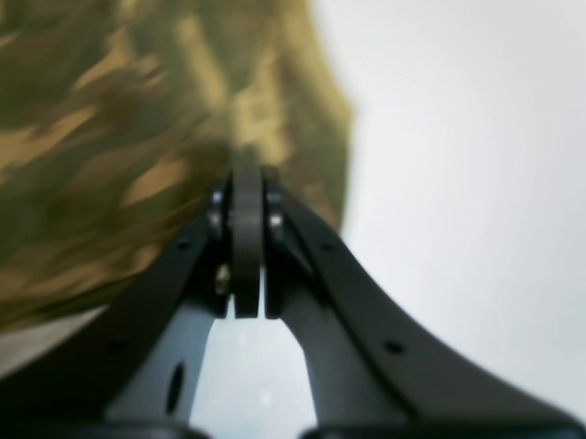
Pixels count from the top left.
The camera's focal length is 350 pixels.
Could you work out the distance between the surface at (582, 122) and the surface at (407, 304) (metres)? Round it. 0.14
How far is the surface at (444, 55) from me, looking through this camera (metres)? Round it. 0.20
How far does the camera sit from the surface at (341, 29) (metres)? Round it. 0.19
